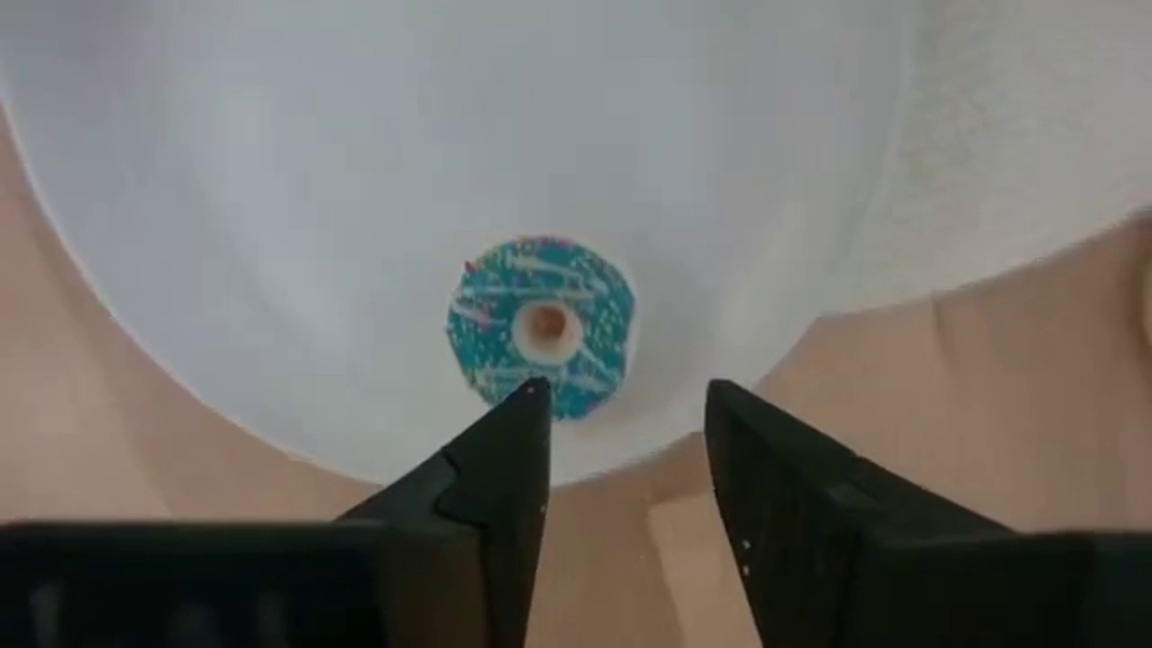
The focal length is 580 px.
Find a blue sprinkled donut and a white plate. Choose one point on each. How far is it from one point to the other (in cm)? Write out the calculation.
Blue sprinkled donut: at (542, 308), depth ≈ 13.6 cm
White plate: at (290, 152), depth ≈ 14.9 cm
Gap in the image plane ≈ 7.7 cm
Depth gap = 14.9 - 13.6 = 1.3 cm
Distance = √(gap in the image plane² + depth gap²) = √(7.7² + 1.3²) = 7.8 cm
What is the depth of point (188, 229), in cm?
14.8
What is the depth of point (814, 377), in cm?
16.6
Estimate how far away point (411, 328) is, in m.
0.155
